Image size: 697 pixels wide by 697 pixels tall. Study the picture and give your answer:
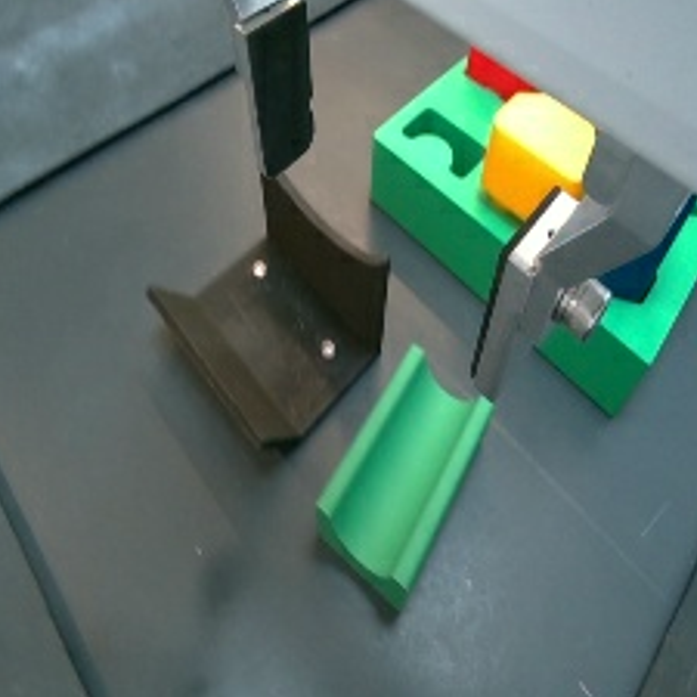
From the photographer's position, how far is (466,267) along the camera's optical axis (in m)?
0.364

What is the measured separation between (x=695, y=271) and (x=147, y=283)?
39.0 cm

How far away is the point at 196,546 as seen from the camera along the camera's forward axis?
0.283 metres

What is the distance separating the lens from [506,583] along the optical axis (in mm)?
277

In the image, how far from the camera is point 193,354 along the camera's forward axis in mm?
298

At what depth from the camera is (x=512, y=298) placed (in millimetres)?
113

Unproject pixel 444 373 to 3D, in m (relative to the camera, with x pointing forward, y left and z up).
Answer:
(0.339, -0.067, -0.013)

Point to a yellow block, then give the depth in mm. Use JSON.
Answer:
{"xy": [537, 153], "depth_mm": 292}

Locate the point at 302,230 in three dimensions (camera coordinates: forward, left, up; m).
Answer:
(0.338, 0.032, 0.062)

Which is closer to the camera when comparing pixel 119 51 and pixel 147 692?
pixel 147 692

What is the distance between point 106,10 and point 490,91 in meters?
0.345

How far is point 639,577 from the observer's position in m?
0.279

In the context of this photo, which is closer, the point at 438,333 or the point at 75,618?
the point at 75,618

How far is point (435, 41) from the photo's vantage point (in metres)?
0.529

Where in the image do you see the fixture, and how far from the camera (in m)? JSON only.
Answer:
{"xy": [280, 329], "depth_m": 0.343}

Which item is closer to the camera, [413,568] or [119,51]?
[413,568]

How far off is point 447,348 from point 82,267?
0.927 ft

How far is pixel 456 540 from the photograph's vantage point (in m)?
0.287

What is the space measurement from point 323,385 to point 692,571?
238 millimetres
